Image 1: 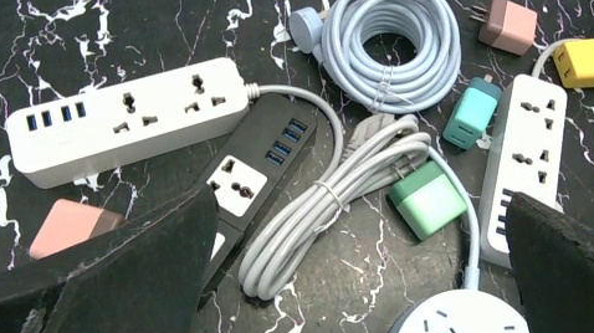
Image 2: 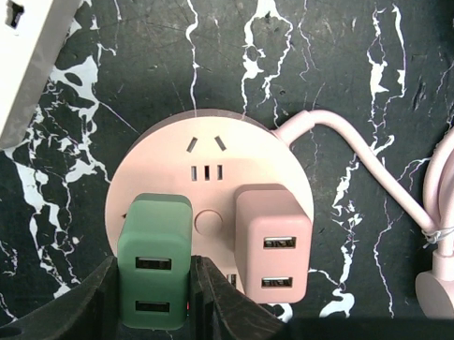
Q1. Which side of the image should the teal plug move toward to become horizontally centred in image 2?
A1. Right

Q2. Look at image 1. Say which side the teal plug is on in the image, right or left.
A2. Right

